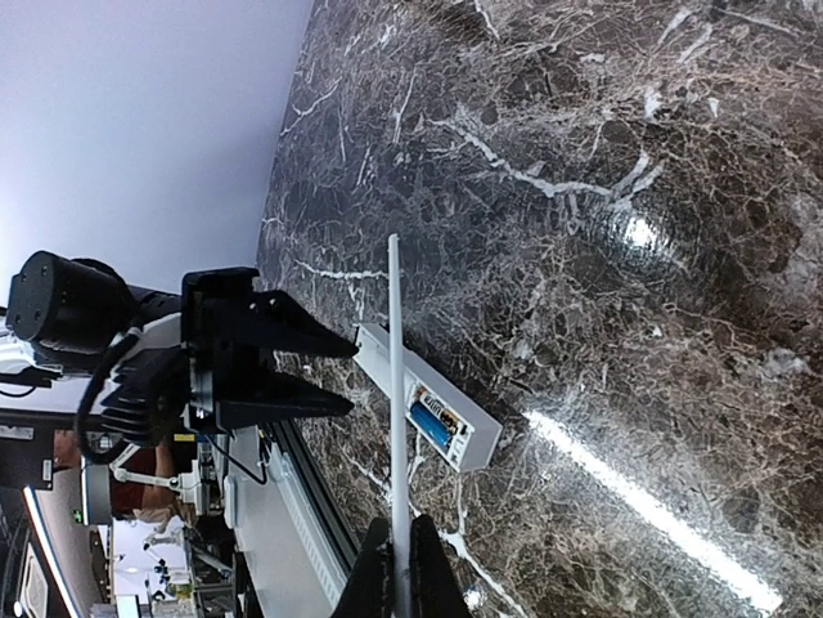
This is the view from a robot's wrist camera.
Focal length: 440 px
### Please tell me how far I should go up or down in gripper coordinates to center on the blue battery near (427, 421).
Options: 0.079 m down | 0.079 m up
0.079 m down

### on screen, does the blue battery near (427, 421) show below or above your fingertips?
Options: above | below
above

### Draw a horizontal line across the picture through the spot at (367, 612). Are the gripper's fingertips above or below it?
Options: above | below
above

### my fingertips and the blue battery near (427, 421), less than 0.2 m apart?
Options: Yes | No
Yes

